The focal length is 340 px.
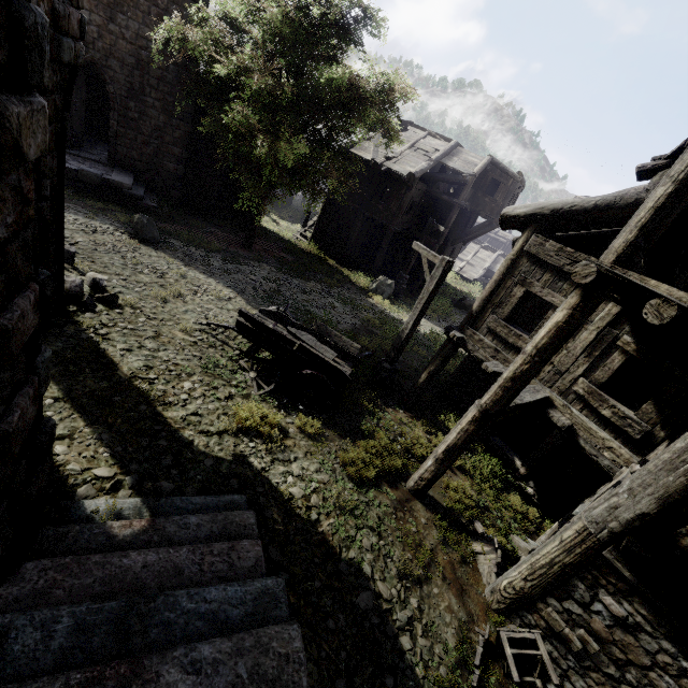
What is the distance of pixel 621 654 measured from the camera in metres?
4.54

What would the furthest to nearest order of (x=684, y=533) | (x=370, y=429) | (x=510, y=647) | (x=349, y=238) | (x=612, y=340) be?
(x=349, y=238) → (x=370, y=429) → (x=612, y=340) → (x=510, y=647) → (x=684, y=533)

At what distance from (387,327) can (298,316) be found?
4.51 metres

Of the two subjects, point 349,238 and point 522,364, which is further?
point 349,238

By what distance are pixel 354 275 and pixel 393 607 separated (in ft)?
62.4

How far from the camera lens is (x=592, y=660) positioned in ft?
15.6

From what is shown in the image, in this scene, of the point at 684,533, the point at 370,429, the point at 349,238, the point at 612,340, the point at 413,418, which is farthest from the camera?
the point at 349,238

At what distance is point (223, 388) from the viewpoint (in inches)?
295

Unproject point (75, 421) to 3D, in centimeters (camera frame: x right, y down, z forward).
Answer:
(-408, 119, 524)

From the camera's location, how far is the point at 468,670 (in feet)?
15.4

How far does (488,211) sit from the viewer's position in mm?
23109

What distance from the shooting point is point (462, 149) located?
74.1ft

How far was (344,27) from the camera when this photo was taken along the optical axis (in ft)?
39.2

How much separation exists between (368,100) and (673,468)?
12439 millimetres

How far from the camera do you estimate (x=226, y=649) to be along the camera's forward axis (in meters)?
2.70

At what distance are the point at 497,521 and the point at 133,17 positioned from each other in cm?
2256

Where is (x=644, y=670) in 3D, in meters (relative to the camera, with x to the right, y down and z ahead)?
(3.82, 4.15, 4.37)

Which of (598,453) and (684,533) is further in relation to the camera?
(598,453)

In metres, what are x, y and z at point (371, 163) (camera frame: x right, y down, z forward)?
(1.66, -10.93, 20.89)

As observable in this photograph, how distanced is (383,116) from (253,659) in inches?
665

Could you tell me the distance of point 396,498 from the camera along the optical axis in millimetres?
6914

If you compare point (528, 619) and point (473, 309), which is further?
point (473, 309)

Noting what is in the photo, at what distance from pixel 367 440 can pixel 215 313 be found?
597 cm
